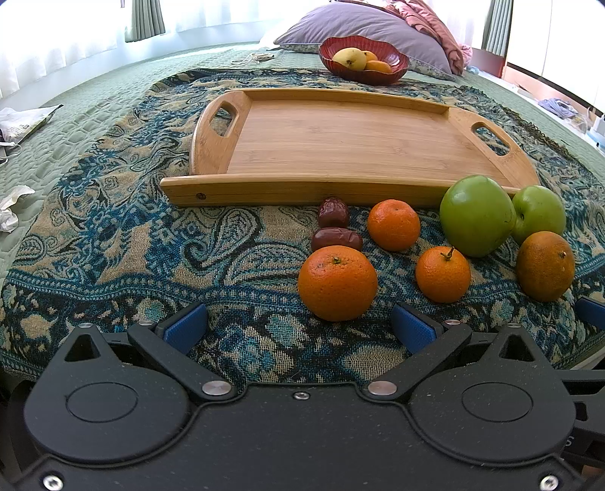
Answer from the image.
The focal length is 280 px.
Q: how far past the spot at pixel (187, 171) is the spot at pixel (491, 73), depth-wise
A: Roughly 109.6 cm.
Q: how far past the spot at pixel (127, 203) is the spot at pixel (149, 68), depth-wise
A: Roughly 68.6 cm.
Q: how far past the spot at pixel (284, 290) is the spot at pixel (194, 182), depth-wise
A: Roughly 3.7 cm.
